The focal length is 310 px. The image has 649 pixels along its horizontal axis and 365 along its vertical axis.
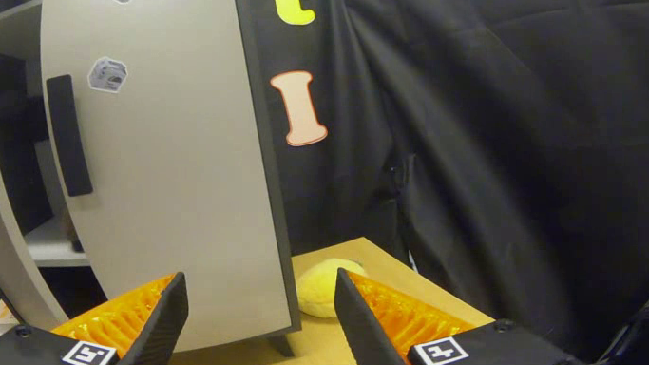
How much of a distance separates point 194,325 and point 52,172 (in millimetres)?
525

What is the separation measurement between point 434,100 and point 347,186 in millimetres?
514

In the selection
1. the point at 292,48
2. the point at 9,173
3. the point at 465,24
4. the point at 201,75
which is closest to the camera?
the point at 201,75

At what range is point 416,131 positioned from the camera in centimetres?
104.3

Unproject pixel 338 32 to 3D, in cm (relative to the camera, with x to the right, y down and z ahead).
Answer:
(9.3, -73.6, 119.4)

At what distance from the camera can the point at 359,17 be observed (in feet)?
3.736

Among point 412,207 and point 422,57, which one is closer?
point 422,57

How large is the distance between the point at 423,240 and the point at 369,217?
261mm

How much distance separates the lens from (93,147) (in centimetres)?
25.4

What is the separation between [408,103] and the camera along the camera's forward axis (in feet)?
3.413

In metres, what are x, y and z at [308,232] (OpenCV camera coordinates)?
(-0.056, 0.215, 1.144)

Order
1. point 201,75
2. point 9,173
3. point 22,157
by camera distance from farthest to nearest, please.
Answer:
point 22,157, point 9,173, point 201,75

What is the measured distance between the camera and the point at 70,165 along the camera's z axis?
0.762ft

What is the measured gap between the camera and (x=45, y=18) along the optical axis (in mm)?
178

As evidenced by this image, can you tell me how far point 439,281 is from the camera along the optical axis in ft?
3.259

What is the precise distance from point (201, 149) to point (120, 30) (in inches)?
7.25

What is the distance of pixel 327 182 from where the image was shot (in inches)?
46.75

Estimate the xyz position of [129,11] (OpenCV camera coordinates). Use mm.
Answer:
(-206, -213, 233)

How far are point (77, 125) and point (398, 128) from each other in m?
1.071

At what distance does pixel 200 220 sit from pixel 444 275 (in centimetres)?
91.9

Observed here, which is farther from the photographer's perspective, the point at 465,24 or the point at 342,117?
the point at 342,117

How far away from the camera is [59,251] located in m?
0.341
